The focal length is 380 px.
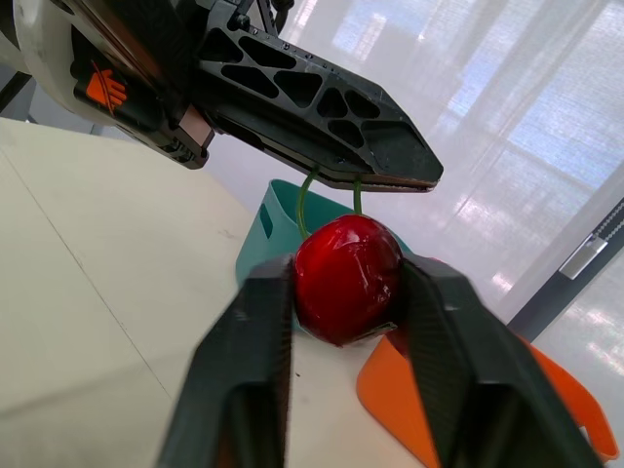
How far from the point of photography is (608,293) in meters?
0.60

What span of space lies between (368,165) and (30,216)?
0.48m

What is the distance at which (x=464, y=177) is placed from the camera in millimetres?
699

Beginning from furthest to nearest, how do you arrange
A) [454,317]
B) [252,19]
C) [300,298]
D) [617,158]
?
[617,158] > [252,19] > [300,298] > [454,317]

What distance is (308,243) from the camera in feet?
0.31

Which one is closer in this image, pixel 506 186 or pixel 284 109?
pixel 284 109

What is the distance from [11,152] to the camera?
0.52m

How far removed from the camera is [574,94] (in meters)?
0.60

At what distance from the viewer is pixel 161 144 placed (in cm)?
11.9

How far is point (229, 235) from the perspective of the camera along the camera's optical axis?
653mm

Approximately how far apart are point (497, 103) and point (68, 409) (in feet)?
2.40

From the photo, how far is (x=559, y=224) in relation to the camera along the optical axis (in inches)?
24.82

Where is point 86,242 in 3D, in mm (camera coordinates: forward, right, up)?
(451, -272, -9)

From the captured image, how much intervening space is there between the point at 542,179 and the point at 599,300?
0.709 feet

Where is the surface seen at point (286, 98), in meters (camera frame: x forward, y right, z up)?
(0.103, -0.007, 0.037)

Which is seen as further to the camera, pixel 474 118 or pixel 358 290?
pixel 474 118

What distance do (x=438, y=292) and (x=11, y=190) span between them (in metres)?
0.55

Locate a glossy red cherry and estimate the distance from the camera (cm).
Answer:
[346,255], 8.6 cm
